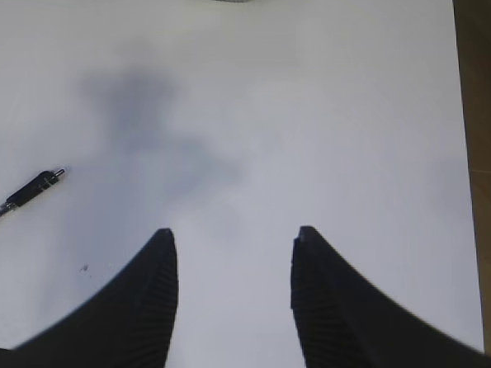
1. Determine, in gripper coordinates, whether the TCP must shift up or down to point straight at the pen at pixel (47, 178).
The gripper should go down.
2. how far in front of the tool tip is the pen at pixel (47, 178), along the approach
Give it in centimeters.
About 25.3 cm.
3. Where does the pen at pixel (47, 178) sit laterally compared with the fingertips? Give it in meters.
Probably 0.174 m to the left.
